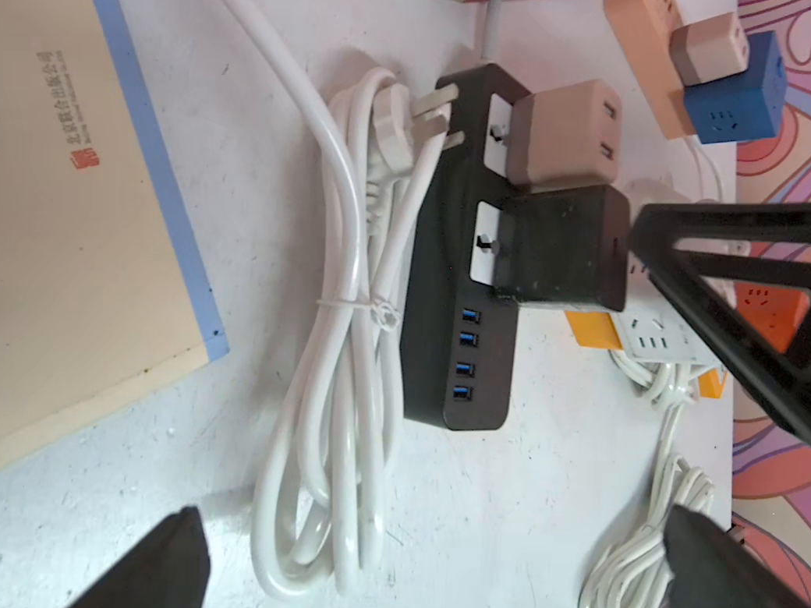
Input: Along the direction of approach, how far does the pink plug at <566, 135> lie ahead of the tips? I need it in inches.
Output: 6.6 in
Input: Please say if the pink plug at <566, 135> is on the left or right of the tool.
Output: right
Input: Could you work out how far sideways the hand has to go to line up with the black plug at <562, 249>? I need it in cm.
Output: 5.7 cm right
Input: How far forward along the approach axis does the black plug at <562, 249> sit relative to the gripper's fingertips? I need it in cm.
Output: 13.7 cm
